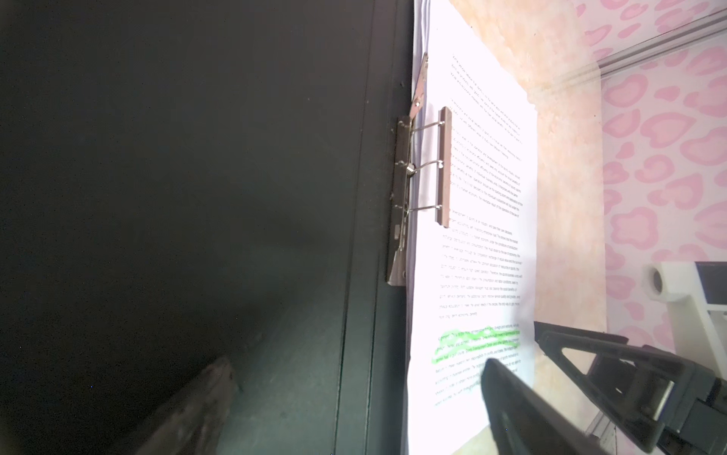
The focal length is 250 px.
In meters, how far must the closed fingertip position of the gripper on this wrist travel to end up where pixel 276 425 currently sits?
0.043

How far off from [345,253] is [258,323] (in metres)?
0.050

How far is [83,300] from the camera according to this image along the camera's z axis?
0.240ft

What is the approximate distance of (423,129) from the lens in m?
0.154

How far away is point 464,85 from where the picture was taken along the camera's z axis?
8.04 inches

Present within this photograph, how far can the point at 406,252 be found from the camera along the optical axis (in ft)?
0.507

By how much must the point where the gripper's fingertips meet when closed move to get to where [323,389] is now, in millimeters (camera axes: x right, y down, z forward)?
(-14, 21, 26)

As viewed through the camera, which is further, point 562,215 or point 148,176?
point 562,215

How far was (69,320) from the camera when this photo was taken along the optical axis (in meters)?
0.071

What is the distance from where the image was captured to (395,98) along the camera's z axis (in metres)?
0.159

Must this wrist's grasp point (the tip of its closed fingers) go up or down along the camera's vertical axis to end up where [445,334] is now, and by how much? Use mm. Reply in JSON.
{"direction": "down", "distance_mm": 19}

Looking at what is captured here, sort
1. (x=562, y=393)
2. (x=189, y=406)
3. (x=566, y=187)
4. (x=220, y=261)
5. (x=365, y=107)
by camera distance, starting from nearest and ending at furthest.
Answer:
1. (x=189, y=406)
2. (x=220, y=261)
3. (x=365, y=107)
4. (x=562, y=393)
5. (x=566, y=187)

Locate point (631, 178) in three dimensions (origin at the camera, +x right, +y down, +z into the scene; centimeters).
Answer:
(65.0, -10.5, 59.5)

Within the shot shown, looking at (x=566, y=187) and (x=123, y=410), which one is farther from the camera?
(x=566, y=187)

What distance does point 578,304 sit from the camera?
415 mm

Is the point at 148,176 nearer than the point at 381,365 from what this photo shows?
Yes

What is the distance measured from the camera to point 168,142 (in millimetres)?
87

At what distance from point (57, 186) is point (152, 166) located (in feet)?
0.074

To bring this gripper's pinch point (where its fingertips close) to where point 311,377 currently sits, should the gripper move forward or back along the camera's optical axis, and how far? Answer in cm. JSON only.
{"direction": "forward", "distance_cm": 2.3}

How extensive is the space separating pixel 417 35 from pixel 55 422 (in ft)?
0.769

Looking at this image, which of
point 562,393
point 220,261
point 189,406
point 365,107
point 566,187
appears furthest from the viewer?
point 566,187

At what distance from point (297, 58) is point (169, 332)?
116 mm

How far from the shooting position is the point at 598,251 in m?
0.528

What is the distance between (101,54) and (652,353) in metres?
0.337

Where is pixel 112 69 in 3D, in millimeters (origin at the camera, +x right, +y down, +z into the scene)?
(-75, -46, 79)

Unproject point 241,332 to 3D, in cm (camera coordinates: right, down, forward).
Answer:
(-4.4, 3.8, 9.9)

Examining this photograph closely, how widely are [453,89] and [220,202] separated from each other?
0.181m
